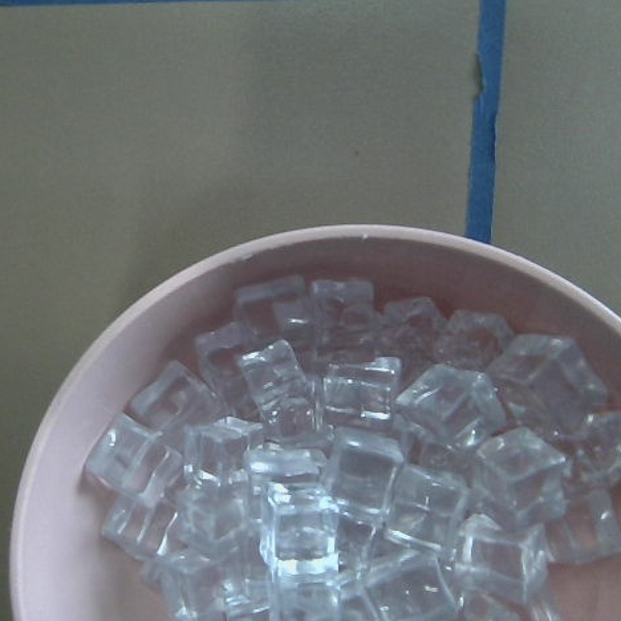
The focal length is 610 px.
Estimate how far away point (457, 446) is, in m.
0.198
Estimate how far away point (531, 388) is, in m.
0.185
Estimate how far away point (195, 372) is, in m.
0.224
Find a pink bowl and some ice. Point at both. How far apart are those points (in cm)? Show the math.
Pink bowl: pixel (76, 585), depth ≈ 20.7 cm
Ice: pixel (518, 470), depth ≈ 19.0 cm
Difference across the image ≈ 14.8 cm
Depth difference = 20.7 − 19.0 = 1.7 cm
Straight-line distance = √(difference across the image² + depth difference²) = √(14.8² + 1.7²) = 14.9 cm
